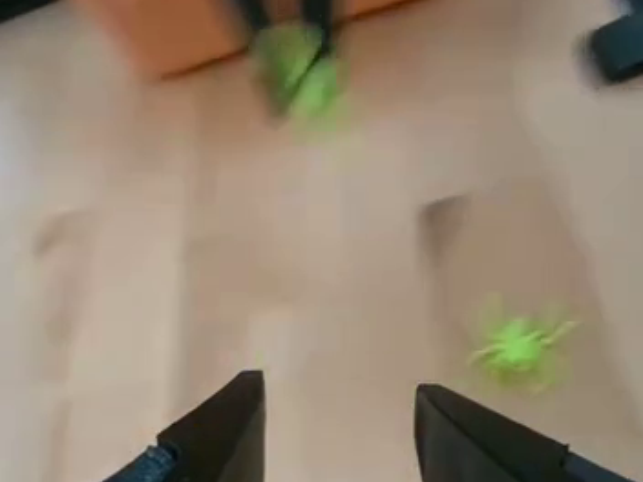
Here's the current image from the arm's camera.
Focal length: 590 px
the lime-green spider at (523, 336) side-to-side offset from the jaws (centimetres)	right by 6.1
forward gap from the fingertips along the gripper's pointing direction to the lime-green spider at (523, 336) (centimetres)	6.4
